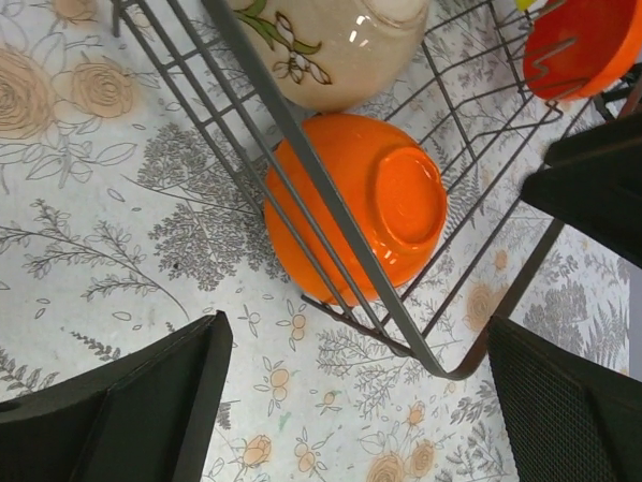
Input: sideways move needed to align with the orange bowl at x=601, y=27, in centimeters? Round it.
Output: right 19 cm
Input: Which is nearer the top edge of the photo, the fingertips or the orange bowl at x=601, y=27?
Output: the orange bowl at x=601, y=27
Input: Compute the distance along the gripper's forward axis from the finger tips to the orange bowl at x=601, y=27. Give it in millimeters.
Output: 297 mm
